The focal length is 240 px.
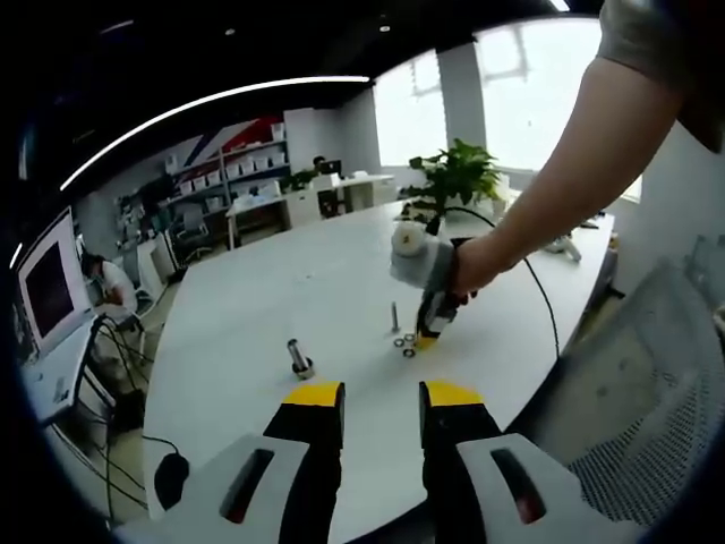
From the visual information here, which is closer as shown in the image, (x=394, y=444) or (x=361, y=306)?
(x=394, y=444)

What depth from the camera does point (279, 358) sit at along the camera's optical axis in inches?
14.64

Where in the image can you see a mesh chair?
(668, 387)

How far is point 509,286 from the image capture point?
0.49 metres

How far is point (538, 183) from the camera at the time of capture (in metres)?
0.19

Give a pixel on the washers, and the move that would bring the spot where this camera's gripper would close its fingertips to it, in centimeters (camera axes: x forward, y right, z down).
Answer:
[403, 341], offset (26.3, 4.3, 5.3)

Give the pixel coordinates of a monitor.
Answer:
(51, 288)

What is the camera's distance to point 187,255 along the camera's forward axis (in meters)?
3.23

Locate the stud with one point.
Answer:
(395,314)

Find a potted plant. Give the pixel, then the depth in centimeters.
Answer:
(460, 177), 84.8 centimeters

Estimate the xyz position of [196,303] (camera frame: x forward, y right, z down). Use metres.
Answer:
(0.568, -0.552, 0.072)

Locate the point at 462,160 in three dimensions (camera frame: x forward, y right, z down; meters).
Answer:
(0.855, 0.340, -0.485)

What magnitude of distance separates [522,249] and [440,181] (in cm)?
75.7

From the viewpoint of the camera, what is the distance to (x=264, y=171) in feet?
13.73

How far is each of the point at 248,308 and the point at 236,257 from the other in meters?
0.47

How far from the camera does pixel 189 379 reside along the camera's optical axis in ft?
1.04

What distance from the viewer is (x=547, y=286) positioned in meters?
0.47

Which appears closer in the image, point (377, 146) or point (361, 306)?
point (361, 306)

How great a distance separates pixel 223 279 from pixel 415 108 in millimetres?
3512

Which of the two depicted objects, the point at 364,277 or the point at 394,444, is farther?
the point at 364,277

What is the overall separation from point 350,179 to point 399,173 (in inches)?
36.82

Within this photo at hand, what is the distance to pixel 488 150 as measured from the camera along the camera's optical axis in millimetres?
2196
